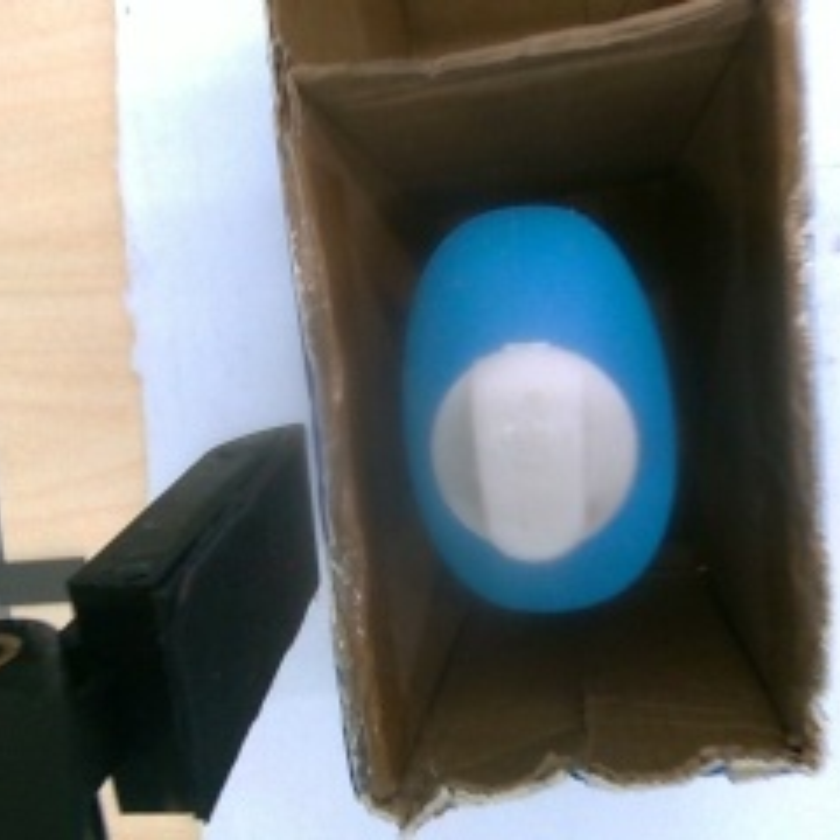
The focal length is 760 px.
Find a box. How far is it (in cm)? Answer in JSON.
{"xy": [610, 110], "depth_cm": 19.0}
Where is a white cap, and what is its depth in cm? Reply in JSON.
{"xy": [533, 428], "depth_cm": 12.0}
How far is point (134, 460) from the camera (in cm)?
35.8
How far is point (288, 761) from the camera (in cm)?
33.2
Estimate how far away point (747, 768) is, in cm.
15.1
